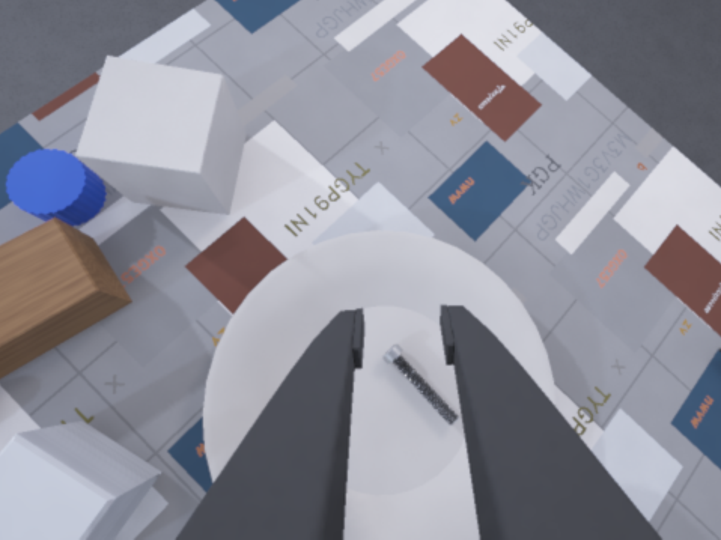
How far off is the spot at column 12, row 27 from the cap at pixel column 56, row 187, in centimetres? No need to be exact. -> 106
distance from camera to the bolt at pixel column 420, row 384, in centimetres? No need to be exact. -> 18
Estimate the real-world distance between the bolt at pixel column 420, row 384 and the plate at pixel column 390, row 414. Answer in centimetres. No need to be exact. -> 2
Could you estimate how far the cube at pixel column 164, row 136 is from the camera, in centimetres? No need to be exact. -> 17
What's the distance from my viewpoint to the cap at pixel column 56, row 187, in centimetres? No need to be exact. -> 19
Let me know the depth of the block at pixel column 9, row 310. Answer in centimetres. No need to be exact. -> 16
